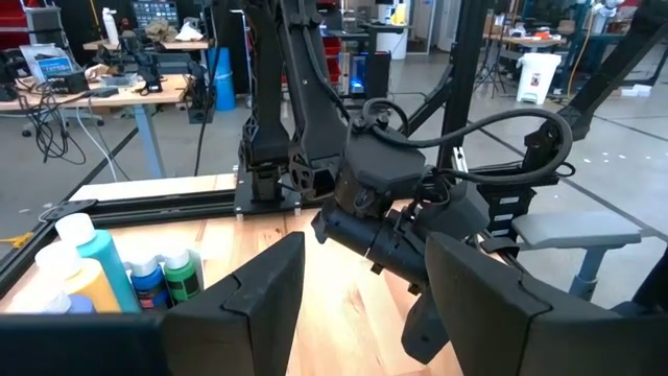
Cutting the photo along a vertical line between the yellow bottle at (58, 260) and the green bottle at (180, 265), which half, left or right, would the yellow bottle at (58, 260) end up in?
[A] left [B] right
Answer: A
Imagine arms parked at each side of the frame. Which arm, left or right, would need to stretch less to reach the yellow bottle at (58, 260)?
[A] left [B] right
Answer: A
Should someone behind the camera, looking the same way, grab the white-capped blue bottle at (91, 240) with their right or left hand to avoid reaching across their body?
[A] right [B] left
Answer: B
